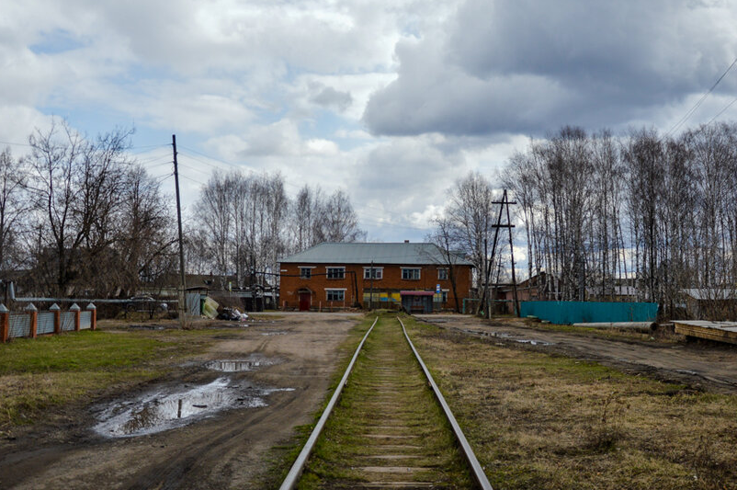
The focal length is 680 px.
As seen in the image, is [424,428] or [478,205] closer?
[424,428]

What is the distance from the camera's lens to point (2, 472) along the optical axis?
6890 mm

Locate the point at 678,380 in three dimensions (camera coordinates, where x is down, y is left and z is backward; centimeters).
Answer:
(268, -615, -1305)

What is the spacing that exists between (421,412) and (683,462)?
439 cm

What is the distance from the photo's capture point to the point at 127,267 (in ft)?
135

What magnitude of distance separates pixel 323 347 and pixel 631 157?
3613 cm

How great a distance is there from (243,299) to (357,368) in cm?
5283

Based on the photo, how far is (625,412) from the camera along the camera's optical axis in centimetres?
947

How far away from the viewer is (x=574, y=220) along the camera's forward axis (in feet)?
169

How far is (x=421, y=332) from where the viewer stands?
32.2 meters

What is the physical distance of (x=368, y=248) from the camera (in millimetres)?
75046

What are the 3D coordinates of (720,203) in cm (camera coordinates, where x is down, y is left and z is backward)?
(-310, -2660, -5001)

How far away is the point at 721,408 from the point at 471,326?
29.6 meters

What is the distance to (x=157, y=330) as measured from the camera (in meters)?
30.2

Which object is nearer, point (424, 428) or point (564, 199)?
point (424, 428)

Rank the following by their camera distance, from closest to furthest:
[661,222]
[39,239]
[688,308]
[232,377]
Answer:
[232,377] → [688,308] → [39,239] → [661,222]

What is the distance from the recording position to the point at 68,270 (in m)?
39.4

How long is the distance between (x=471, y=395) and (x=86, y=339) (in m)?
16.3

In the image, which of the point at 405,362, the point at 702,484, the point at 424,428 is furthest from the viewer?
the point at 405,362

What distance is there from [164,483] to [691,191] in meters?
50.7

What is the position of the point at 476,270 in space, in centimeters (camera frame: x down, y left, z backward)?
(284, -1179, -7311)

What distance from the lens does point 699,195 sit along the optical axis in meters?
49.5

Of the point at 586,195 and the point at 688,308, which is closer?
the point at 688,308
